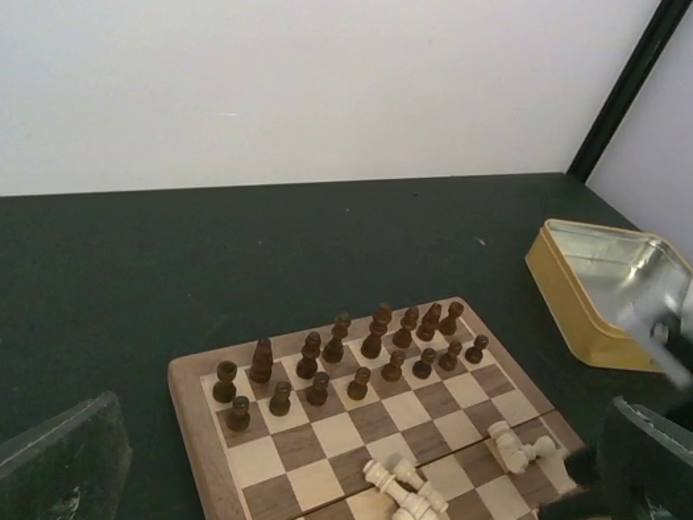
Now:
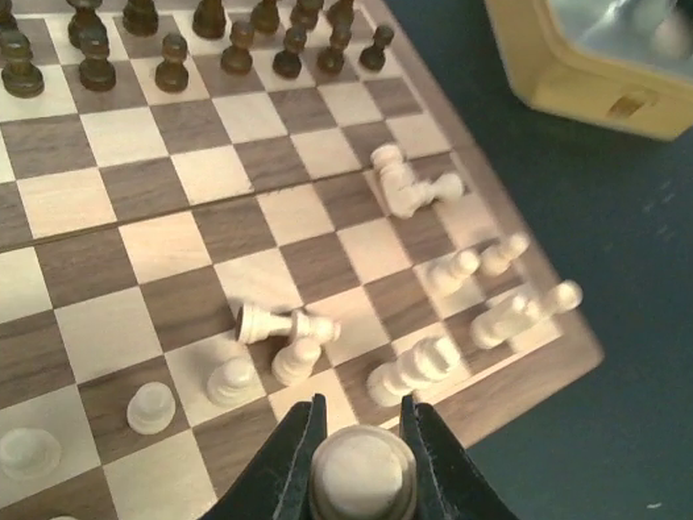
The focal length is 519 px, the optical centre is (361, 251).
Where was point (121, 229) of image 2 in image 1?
[348, 500]
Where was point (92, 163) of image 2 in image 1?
[324, 456]
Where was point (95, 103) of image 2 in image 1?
[317, 414]
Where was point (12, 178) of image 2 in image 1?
[284, 471]
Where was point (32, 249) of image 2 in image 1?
[302, 518]
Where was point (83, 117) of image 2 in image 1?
[313, 425]
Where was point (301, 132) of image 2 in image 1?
[439, 416]
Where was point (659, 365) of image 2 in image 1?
out of view
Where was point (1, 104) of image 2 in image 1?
[270, 422]
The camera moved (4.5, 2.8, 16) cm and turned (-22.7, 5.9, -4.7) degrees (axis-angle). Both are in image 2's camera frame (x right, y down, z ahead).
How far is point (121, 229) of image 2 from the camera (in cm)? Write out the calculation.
Same point in image 1: (348, 500)
Lens distortion: small
With the camera's turn undone = (348, 500) rotated by (22.7, -5.9, 4.7) degrees = (287, 275)
Parallax in x = 287 - 121 = 166 px
Pixels from centre = 287 - 361 = -74 px
Depth = (focal length * move right - pixels from centre * move ahead) / parallax = (519 * 4.5 - (-74) * 16) / 166 = (2335.5 - (-1184)) / 166 = 3519.5 / 166 = 21.2 cm
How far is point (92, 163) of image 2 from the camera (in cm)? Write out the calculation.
Same point in image 1: (324, 456)
Lens distortion: small
With the camera's turn undone = (324, 456) rotated by (22.7, -5.9, 4.7) degrees = (266, 236)
Parallax in x = 266 - 92 = 174 px
Pixels from centre = 266 - 361 = -95 px
Depth = (focal length * move right - pixels from centre * move ahead) / parallax = (519 * 4.5 - (-95) * 16) / 174 = (2335.5 - (-1520)) / 174 = 3855.5 / 174 = 22.2 cm
